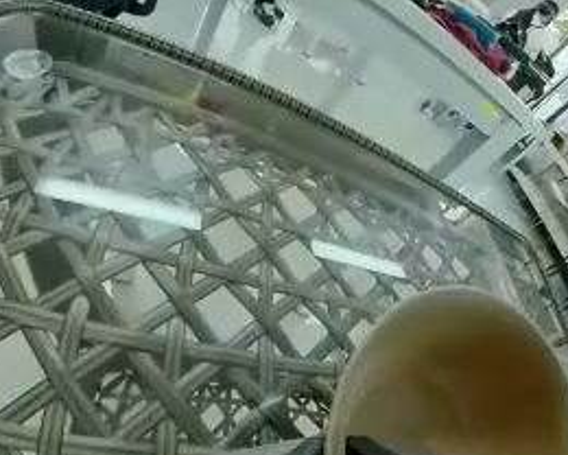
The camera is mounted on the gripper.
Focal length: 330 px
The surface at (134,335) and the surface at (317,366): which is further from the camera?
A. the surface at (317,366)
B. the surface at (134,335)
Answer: A. the surface at (317,366)
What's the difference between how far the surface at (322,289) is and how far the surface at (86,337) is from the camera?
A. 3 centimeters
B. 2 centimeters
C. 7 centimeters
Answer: C. 7 centimeters
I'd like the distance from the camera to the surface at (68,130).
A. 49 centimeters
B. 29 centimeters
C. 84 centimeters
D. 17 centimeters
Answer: D. 17 centimeters
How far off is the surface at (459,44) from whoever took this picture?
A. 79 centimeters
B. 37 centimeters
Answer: B. 37 centimeters
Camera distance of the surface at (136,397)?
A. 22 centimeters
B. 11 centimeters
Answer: B. 11 centimeters
